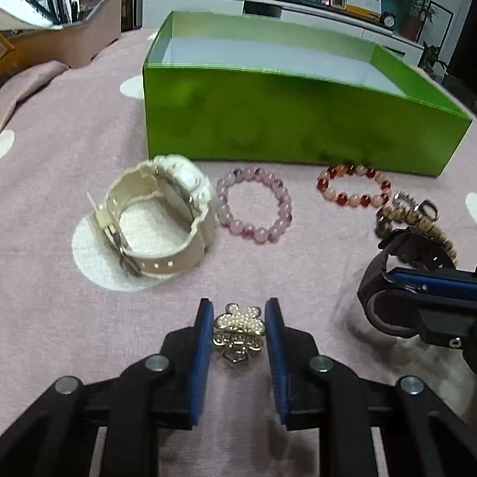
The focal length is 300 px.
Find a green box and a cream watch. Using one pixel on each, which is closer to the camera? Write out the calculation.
Green box: at (233, 86), depth ≈ 16.9 cm
Cream watch: at (170, 177), depth ≈ 14.6 cm
Depths: 14.6 < 16.9
Answer: cream watch
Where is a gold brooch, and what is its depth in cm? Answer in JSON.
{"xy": [238, 334], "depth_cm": 11.7}
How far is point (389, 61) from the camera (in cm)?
30.2
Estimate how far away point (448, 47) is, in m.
1.877
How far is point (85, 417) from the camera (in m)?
0.062
